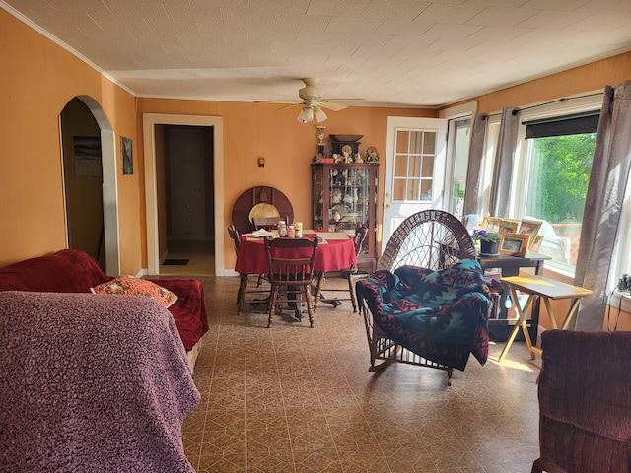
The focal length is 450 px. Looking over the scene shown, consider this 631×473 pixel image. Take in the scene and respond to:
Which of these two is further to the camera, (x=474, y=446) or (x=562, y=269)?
(x=562, y=269)

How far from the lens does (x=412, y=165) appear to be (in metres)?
6.20

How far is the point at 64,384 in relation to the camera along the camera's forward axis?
49.1 inches

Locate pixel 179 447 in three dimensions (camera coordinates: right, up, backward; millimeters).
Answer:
(-400, -624, -1341)

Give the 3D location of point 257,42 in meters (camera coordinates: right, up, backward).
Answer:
(-0.41, 1.39, -3.26)

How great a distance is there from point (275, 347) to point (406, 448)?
157 centimetres

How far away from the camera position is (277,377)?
3203 mm

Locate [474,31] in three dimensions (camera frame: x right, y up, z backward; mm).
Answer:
(1027, 1326, -2930)

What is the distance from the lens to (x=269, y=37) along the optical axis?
3.14m

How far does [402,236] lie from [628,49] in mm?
2091

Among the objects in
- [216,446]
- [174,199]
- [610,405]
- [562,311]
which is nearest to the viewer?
[610,405]

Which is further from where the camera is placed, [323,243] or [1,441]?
[323,243]

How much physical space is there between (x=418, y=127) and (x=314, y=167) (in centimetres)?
147

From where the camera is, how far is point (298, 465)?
2.27m

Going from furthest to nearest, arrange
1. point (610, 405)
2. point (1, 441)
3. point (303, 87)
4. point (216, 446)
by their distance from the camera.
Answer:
point (303, 87), point (216, 446), point (610, 405), point (1, 441)

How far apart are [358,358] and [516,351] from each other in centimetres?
136

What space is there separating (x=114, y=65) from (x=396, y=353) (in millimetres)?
3532

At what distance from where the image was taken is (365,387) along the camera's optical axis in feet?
10.1

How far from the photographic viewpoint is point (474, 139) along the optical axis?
5.11m

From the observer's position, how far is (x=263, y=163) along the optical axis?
20.2 ft

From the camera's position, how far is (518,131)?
179 inches

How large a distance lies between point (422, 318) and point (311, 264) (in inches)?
53.5

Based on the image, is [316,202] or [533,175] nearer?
[533,175]
